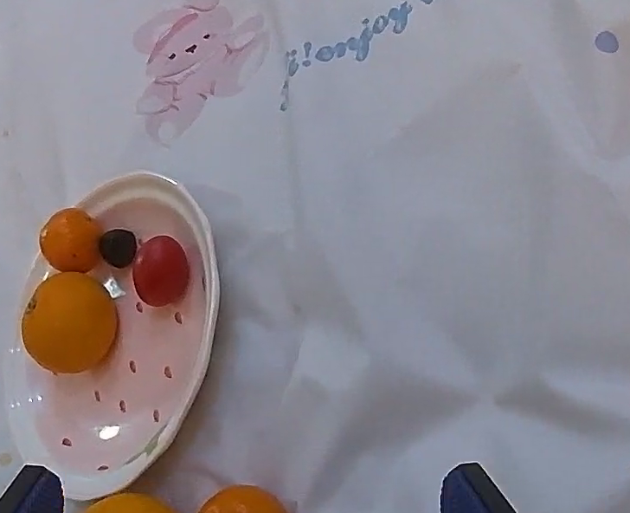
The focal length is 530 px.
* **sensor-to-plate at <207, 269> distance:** 263 millimeters
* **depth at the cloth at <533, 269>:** 184 millimeters
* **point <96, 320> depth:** 290 millimeters
